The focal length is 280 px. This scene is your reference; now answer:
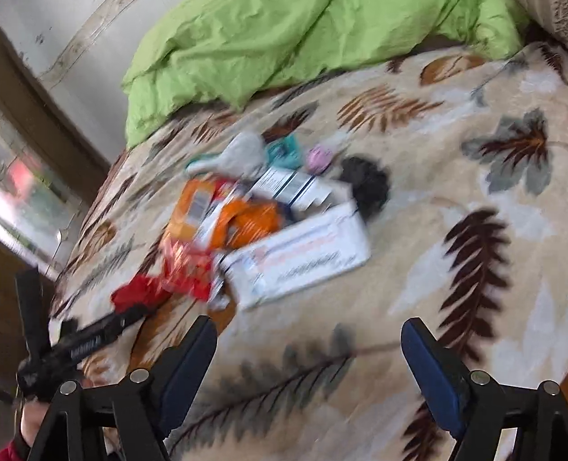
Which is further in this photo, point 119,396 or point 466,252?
point 466,252

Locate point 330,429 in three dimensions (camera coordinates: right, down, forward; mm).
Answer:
(29, 139, 154)

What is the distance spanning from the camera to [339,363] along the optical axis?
0.18 meters

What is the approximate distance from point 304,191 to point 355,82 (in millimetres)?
312

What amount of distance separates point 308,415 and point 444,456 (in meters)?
0.10

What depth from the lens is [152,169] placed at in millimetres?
568

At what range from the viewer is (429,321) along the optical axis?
0.17 metres

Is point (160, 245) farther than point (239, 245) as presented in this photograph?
Yes

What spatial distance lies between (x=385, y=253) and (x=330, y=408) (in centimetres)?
13.3

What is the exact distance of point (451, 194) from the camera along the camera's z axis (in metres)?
0.22

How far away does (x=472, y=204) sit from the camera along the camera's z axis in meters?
0.21

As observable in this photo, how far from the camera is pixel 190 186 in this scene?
34.1cm

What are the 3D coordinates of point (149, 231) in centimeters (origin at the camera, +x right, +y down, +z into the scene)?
(-22.0, 0.0, 41.3)

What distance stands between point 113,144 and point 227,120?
0.89 meters

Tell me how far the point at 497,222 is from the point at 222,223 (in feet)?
0.83

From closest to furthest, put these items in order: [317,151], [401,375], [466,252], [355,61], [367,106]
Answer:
1. [401,375]
2. [466,252]
3. [317,151]
4. [367,106]
5. [355,61]

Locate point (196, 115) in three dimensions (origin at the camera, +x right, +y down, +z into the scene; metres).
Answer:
(-0.223, -0.286, 0.625)

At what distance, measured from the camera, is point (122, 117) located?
3.251 feet

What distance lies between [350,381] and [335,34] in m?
0.60

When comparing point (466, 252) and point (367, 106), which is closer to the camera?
point (466, 252)

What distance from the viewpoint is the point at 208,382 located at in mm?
214

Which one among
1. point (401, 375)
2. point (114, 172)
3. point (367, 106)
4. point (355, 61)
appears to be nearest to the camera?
point (401, 375)

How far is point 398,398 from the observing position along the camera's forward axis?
148 millimetres
